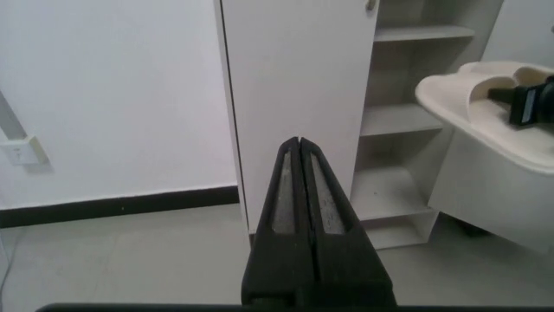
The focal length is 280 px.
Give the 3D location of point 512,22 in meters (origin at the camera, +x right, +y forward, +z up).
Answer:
(0.359, 0.423, 0.204)

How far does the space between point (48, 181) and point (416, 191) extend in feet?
3.07

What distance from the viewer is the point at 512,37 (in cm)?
43.0

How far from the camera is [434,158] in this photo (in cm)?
61.8

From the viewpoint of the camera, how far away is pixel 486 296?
2.041 ft

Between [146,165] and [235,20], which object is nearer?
[235,20]

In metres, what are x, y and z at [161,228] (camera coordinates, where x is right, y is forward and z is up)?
(-0.309, 0.763, -0.190)

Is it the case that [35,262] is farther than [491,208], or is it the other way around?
[35,262]

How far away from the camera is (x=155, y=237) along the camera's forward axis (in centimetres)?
74.4

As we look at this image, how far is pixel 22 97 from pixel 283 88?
602 mm

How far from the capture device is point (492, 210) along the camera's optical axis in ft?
1.82

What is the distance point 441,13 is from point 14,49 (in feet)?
2.86

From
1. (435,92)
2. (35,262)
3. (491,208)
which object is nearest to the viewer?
(435,92)

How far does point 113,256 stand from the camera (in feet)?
2.32

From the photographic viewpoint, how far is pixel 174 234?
2.458ft

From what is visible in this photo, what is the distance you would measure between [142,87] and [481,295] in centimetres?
89.6

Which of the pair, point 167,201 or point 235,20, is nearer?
point 235,20

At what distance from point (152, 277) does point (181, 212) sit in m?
0.19

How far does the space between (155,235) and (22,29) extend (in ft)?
1.73

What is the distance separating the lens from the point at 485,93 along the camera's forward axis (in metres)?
0.34

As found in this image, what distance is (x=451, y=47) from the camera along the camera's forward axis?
1.795 feet

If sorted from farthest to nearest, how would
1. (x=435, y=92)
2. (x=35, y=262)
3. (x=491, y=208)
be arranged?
(x=35, y=262) > (x=491, y=208) > (x=435, y=92)

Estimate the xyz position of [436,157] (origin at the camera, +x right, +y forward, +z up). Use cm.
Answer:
(34.9, 60.7, 0.2)
